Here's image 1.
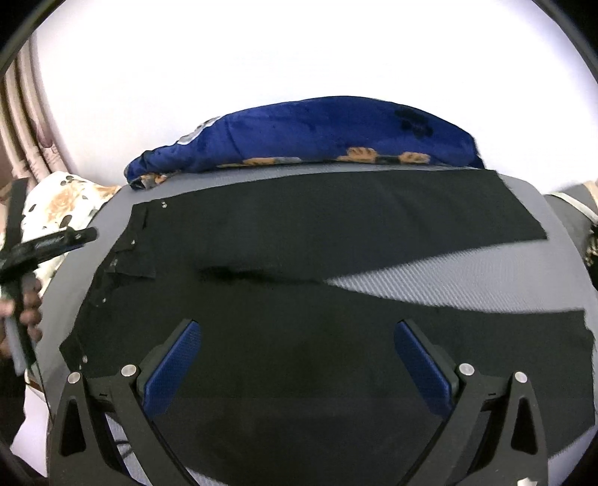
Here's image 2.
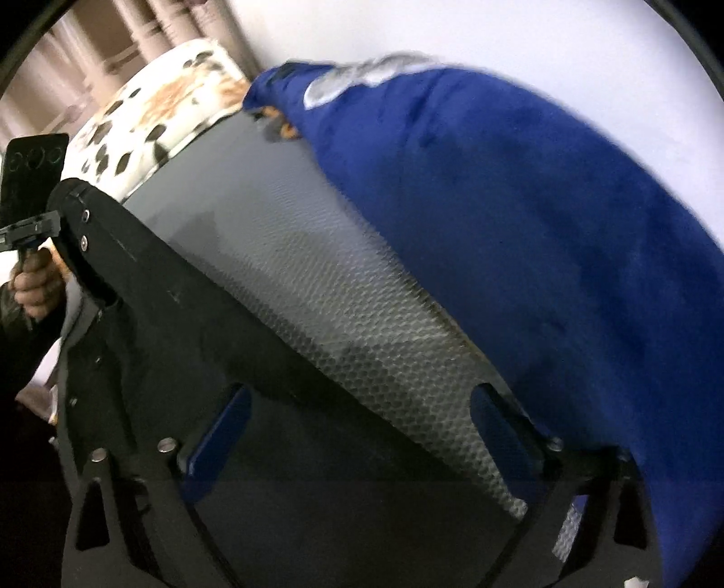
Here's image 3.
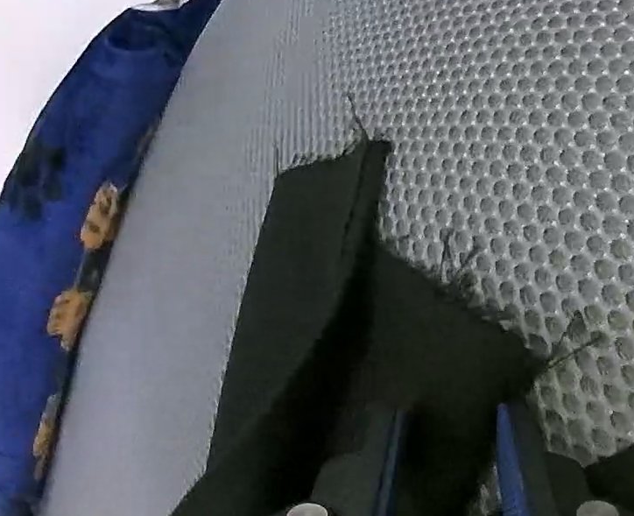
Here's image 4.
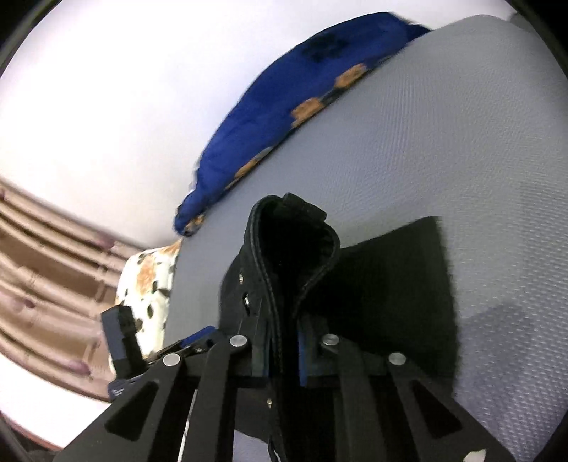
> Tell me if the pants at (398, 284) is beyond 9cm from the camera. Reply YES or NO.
YES.
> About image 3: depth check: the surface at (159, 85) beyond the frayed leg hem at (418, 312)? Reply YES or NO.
YES.
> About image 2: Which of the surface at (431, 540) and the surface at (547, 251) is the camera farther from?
The surface at (431, 540).
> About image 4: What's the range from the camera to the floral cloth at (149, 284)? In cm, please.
71.3cm.
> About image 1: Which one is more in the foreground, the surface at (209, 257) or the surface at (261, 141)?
The surface at (209, 257).
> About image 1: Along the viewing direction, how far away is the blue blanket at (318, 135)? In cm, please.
35.0cm.
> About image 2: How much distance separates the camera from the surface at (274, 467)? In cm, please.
14.2cm.
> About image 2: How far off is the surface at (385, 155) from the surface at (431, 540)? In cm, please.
18.9cm.
